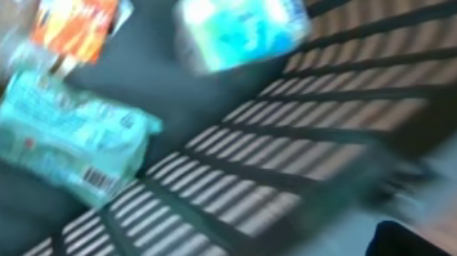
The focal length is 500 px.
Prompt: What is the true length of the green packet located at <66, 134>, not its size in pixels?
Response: About 107 millimetres

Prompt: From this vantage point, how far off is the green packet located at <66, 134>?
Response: About 345 millimetres

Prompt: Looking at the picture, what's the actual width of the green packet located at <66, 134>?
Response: About 65 millimetres

